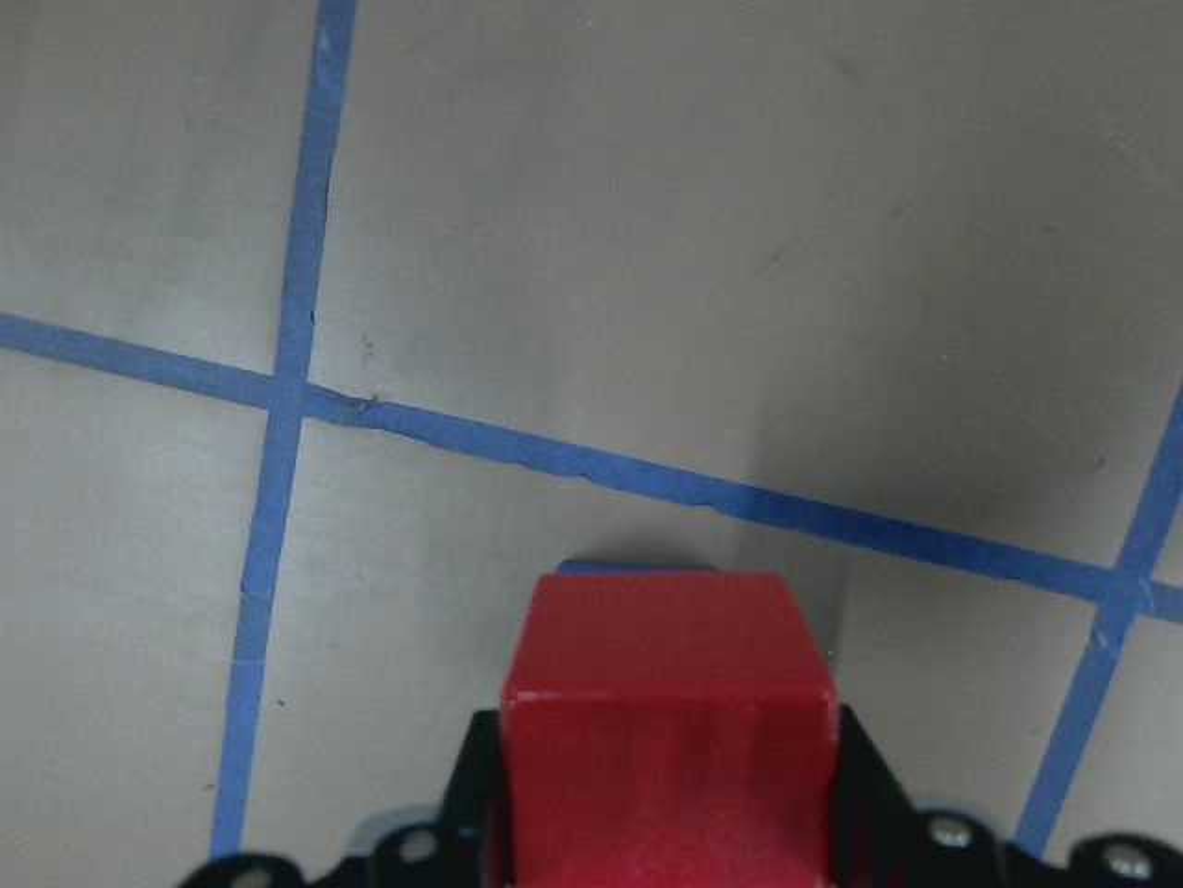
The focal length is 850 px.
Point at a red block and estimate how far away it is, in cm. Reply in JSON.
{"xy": [671, 702], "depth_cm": 12.6}
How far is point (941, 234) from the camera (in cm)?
21.9
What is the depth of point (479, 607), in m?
0.251
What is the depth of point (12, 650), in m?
0.268
